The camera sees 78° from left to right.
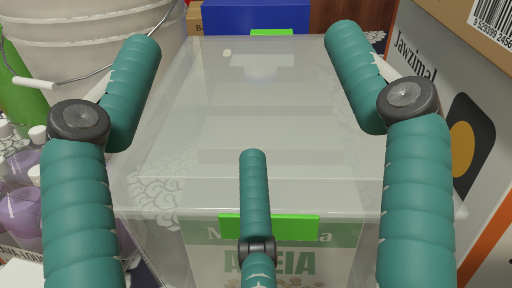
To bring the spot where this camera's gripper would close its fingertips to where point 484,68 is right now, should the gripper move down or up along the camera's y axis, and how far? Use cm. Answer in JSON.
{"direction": "up", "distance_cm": 4.5}

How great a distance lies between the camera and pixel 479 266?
0.29 m

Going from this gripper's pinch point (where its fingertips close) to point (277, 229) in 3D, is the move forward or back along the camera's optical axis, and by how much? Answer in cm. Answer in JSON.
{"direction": "forward", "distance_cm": 9.3}

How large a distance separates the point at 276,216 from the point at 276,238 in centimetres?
2.3

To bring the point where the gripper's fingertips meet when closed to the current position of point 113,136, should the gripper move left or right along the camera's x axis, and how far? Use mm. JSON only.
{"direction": "left", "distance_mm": 35}

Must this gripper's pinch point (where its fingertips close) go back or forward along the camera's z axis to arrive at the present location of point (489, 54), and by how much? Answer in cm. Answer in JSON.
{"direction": "forward", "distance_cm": 10.1}

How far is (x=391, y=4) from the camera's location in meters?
1.84

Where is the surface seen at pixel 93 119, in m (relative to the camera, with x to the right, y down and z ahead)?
(-0.040, -0.006, 0.078)

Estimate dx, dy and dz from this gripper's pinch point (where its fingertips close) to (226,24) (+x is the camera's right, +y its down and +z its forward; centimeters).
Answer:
(-6.3, -25.2, 58.3)

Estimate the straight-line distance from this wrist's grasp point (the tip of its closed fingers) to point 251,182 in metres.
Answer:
0.04

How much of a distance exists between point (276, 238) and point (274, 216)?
0.076 feet

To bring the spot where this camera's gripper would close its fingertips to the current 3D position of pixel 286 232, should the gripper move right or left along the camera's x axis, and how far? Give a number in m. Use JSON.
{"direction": "right", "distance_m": 0.025}

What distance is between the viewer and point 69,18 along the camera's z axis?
17.03 inches

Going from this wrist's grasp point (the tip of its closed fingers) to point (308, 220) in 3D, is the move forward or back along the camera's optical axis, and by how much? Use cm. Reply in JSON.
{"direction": "forward", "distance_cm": 8.6}

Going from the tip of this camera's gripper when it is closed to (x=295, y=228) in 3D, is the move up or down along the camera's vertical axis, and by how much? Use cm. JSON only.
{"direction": "down", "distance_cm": 7.6}

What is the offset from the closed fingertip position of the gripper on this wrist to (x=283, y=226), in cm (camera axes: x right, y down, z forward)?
(2.3, 7.5, 9.1)

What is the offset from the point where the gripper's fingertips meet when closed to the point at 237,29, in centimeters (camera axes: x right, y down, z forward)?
(-3.8, -24.3, 58.8)

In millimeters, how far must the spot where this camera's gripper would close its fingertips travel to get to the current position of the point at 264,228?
53

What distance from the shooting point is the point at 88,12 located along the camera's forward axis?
1.430 feet

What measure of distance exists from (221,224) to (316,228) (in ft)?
0.22
